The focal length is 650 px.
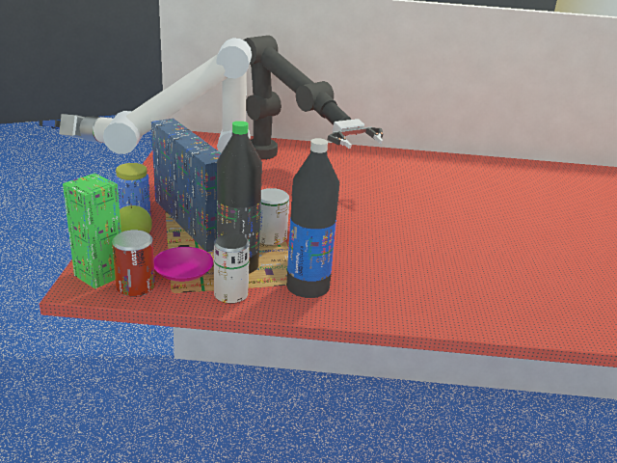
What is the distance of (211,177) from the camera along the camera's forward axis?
1.334m

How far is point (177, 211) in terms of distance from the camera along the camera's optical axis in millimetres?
1495

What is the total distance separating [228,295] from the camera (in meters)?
1.235

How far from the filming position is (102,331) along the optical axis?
8.557 feet

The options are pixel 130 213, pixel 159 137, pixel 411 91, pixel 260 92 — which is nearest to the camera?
pixel 130 213

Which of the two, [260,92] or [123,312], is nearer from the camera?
[123,312]

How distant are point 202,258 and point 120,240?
7.83 inches

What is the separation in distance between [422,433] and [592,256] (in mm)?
1004

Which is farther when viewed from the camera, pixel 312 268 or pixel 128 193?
pixel 128 193

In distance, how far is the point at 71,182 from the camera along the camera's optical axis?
120.5cm

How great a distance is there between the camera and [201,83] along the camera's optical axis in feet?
5.113

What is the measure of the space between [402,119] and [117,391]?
1.370 meters

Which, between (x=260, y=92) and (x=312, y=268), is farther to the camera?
(x=260, y=92)

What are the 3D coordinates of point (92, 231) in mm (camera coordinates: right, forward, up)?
(-401, 1206, -1)

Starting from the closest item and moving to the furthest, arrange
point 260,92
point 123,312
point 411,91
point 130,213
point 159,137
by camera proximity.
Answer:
point 123,312 → point 130,213 → point 159,137 → point 260,92 → point 411,91

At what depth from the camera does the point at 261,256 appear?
4.629 ft

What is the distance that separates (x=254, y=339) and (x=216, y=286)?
1220mm

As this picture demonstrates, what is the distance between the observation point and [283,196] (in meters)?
1.426

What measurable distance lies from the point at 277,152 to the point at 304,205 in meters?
0.747

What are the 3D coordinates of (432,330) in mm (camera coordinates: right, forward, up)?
(232, 1218, -185)

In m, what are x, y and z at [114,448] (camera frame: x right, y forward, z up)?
(-0.625, 2.095, -0.696)

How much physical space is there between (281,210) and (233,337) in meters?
1.126

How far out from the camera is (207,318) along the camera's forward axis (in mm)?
1207
